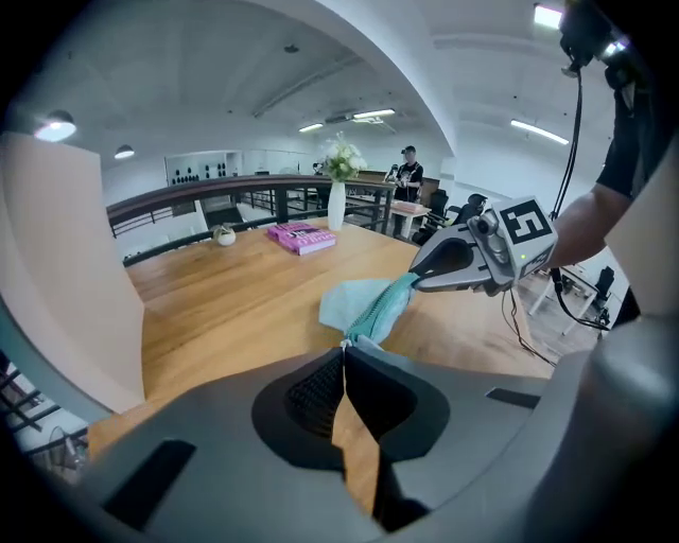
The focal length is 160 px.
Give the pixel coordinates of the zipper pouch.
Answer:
(365, 309)

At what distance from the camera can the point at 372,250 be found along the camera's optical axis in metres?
0.564

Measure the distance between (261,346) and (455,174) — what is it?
213.77 inches

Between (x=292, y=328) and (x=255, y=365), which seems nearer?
(x=255, y=365)

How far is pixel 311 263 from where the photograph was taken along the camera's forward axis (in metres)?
0.442

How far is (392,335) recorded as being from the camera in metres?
0.255

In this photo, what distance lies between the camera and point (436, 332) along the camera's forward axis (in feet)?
0.861

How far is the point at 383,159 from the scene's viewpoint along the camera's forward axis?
180.49 inches

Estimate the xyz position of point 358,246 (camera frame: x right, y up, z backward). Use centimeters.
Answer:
(6.2, 8.6, -58.2)

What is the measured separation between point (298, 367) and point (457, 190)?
5.406m

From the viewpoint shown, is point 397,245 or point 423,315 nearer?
point 423,315

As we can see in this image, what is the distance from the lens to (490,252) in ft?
0.537

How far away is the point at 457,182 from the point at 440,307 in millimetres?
5120

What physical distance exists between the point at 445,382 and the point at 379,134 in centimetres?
626.4

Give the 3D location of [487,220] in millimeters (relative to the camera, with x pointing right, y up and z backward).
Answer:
(188, 64, -159)

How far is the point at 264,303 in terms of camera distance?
29.1 centimetres

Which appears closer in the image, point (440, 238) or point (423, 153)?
point (440, 238)

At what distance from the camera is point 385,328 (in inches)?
6.36
